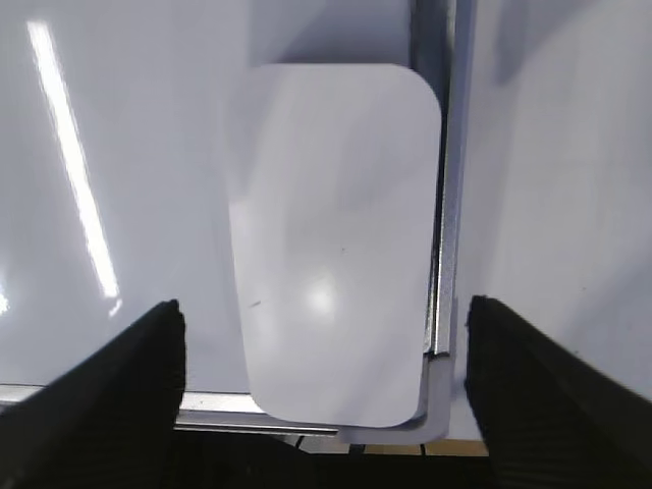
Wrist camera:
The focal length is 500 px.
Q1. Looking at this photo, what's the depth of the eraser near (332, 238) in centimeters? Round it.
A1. around 16 centimeters

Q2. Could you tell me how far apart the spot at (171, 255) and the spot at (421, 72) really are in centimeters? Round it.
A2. around 12 centimeters

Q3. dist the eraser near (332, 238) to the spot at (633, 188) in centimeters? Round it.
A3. around 11 centimeters

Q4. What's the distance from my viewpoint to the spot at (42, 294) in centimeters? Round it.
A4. around 23 centimeters

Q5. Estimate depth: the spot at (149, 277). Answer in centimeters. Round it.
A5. around 22 centimeters

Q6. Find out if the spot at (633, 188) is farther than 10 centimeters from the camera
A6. yes

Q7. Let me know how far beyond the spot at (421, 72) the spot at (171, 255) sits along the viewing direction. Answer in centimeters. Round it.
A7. around 4 centimeters

